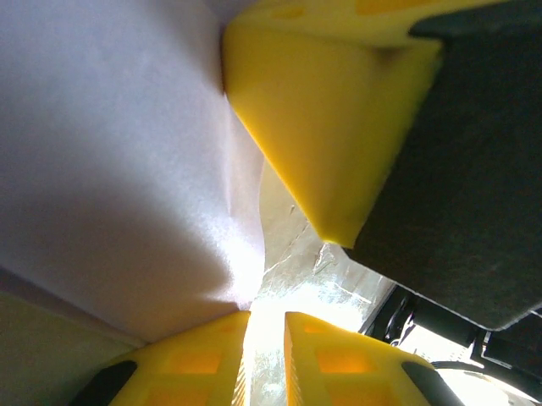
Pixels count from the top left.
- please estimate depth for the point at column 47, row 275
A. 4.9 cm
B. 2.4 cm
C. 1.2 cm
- A. 4.9 cm
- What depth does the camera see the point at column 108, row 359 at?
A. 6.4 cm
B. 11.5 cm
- A. 6.4 cm
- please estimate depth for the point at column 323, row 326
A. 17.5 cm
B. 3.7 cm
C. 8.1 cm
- C. 8.1 cm
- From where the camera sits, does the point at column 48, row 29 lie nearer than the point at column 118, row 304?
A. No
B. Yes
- B. Yes
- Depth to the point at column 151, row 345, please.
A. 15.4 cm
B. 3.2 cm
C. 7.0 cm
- C. 7.0 cm
